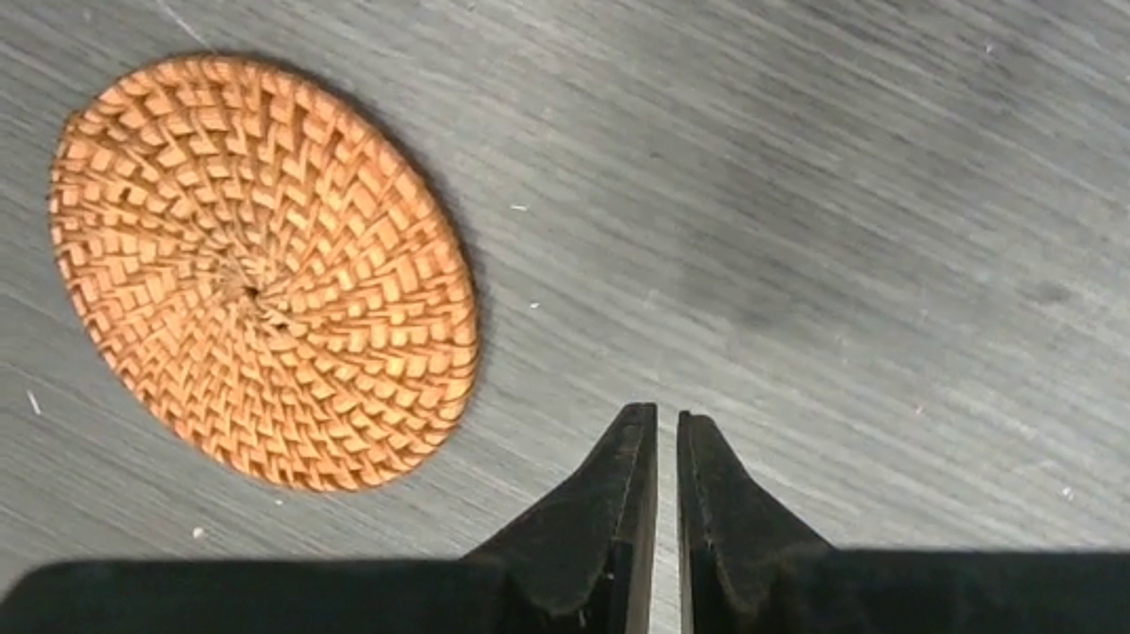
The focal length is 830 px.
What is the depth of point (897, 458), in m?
0.18
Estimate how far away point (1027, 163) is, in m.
0.15
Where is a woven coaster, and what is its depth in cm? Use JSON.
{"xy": [264, 272], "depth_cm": 18.5}
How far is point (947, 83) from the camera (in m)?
0.14
